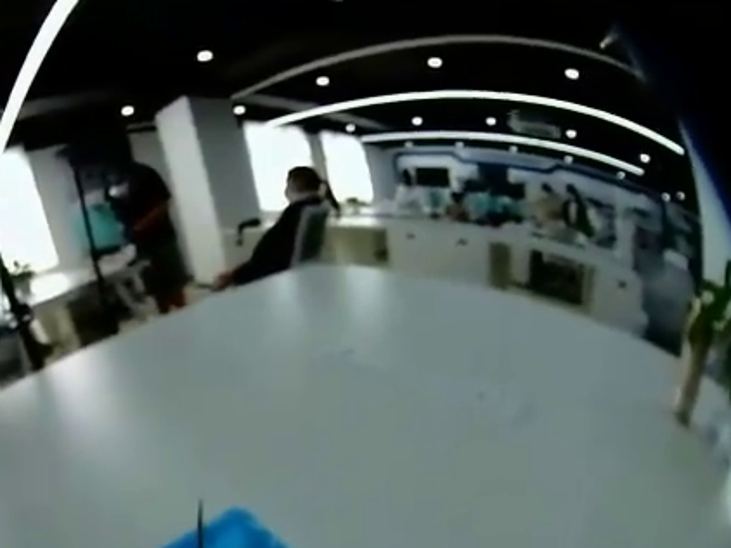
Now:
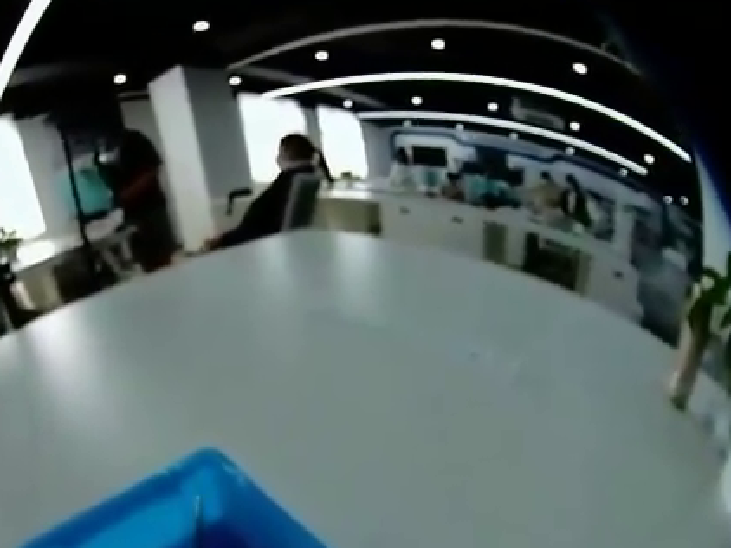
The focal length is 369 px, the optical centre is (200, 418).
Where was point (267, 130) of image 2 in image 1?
[272, 158]
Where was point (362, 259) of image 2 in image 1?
[372, 294]
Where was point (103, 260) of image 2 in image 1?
[116, 294]
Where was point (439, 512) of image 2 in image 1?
out of view
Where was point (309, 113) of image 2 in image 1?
[313, 140]
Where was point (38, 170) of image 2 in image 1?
[50, 203]
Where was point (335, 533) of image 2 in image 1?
out of view
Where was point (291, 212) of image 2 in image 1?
[301, 246]
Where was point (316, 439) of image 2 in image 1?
[329, 486]
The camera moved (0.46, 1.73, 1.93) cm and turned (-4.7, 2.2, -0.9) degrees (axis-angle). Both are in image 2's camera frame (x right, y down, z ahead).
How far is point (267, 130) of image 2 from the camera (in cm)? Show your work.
In image 1: (272, 158)
Lens distortion: too large to triangulate
Estimated depth ≈ 369.6 cm
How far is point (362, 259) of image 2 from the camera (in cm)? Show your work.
In image 1: (372, 294)
Lens distortion: too large to triangulate
Estimated depth ≈ 67.9 cm
